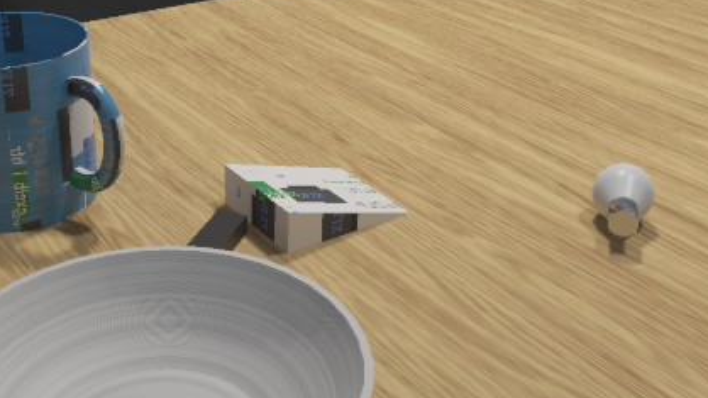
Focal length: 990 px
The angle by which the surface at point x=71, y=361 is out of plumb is 50°.
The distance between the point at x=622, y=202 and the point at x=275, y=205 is 0.160 metres.
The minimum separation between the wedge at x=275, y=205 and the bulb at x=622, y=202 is 0.088 metres.
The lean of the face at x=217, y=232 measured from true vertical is 89°.
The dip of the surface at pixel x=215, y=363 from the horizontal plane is 34°.
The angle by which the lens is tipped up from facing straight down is 62°.
